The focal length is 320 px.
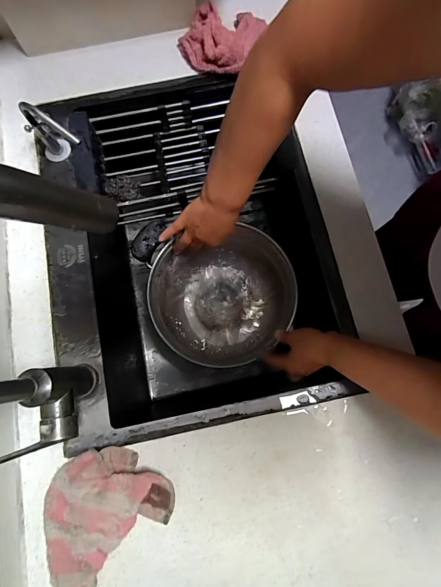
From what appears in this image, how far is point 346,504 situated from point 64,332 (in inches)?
18.33

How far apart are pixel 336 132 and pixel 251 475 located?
1.836 ft

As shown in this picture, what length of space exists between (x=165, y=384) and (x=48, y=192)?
55.8cm

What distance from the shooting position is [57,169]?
1.799 ft

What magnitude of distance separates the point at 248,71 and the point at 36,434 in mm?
522

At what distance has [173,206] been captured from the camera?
0.600m

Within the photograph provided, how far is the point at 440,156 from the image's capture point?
1.223m

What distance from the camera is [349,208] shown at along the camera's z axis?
1.735ft

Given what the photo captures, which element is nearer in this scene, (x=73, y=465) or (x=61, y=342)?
(x=73, y=465)

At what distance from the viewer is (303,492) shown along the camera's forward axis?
429mm

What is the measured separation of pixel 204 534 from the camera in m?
0.420

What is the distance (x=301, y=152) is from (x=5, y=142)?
1.710ft

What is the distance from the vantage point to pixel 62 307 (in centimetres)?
48.9

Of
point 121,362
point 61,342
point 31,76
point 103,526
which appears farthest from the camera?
point 121,362

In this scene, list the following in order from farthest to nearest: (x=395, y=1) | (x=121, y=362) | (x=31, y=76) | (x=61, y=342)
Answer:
(x=121, y=362)
(x=31, y=76)
(x=61, y=342)
(x=395, y=1)

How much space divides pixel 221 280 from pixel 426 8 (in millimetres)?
520

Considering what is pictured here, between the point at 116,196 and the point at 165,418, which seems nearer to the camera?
the point at 165,418

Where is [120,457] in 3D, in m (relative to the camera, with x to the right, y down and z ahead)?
(-0.138, 0.225, 0.444)

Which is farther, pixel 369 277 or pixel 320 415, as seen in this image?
pixel 369 277

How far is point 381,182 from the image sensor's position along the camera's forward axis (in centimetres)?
133.3

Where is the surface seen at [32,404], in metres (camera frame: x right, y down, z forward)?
(-0.198, 0.117, 0.340)

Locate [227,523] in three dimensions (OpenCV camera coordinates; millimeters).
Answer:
(9, 304, 424)

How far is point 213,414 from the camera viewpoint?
1.501ft
